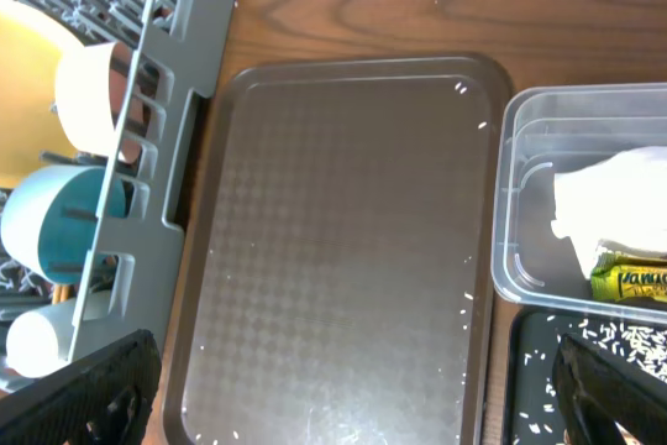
- remaining stroke from the jaw tips to the white napkin at pixel (657, 198): 187 millimetres
- the white napkin at pixel (657, 198) L-R distance from jaws: 212 millimetres right
